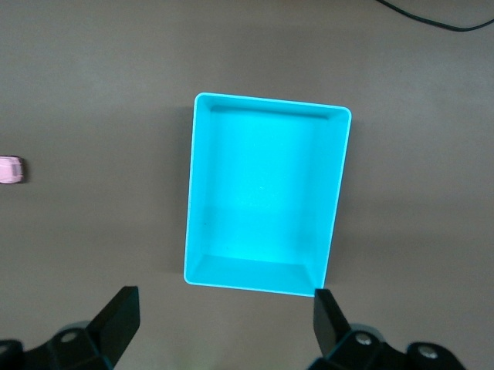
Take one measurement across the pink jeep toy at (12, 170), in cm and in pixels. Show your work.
Physical size ≈ 5.4 cm
Edges: (12, 156), (12, 183)
Size in the image = 183 − 156 = 27 px
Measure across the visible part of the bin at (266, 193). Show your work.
Physical size ≈ 23.7 cm
Edges: (189, 187), (337, 203)
Size in the image = √((337 − 189)² + (203 − 187)²) = 149 px
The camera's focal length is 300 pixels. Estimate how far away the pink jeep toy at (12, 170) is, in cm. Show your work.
Depth = focal length × physical size / size in the image = 300 × 5.4 / 27 = 60.0 cm
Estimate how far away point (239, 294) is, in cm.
61.8
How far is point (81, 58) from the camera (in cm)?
54.2
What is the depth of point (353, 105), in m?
0.543
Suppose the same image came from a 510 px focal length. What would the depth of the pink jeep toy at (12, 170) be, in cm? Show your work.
Depth = focal length × physical size / size in the image = 510 × 5.4 / 27 = 102.0 cm
